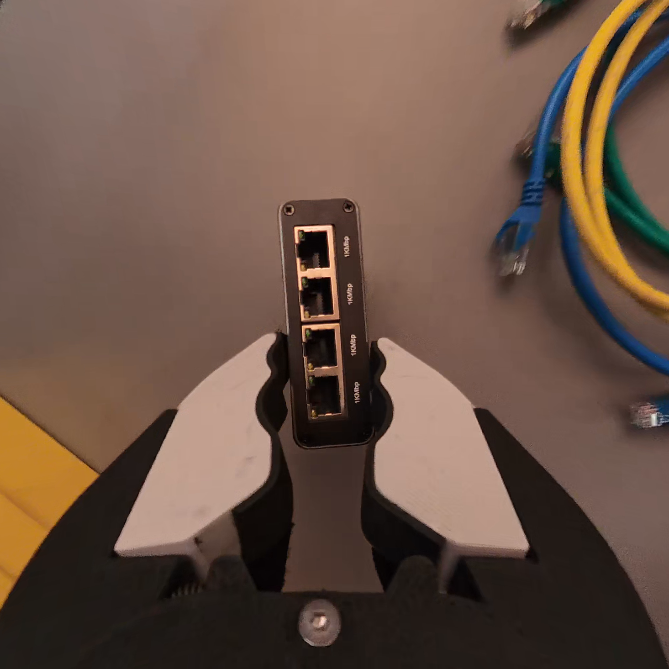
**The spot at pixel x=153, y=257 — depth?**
I'd estimate 20.0 centimetres.

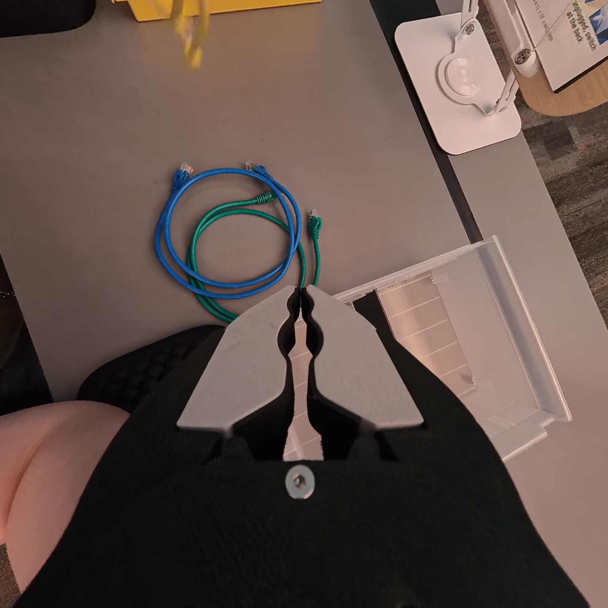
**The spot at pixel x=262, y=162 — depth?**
I'd estimate 34.7 centimetres.

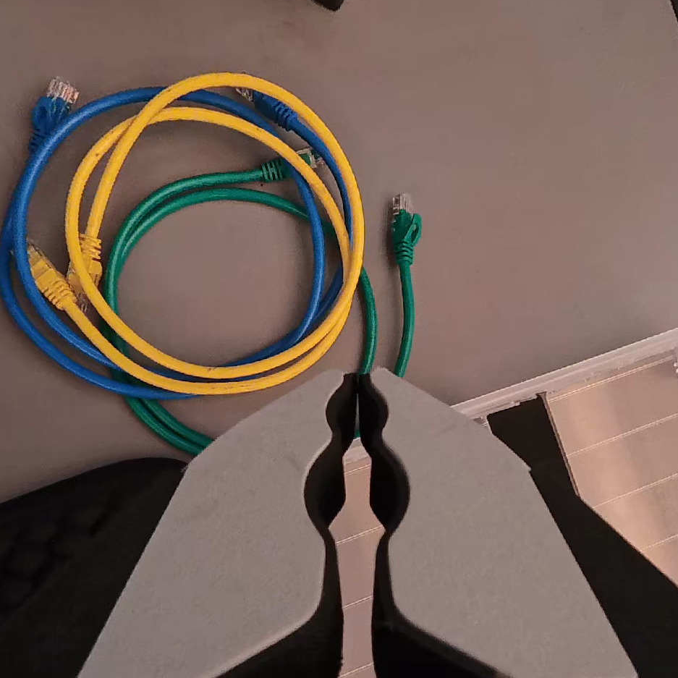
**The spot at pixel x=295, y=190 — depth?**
I'd estimate 34.8 centimetres.

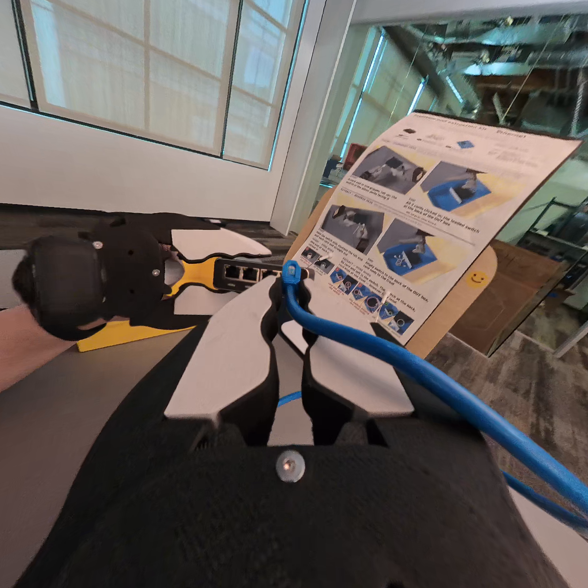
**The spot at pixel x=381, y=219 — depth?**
I'd estimate 44.2 centimetres.

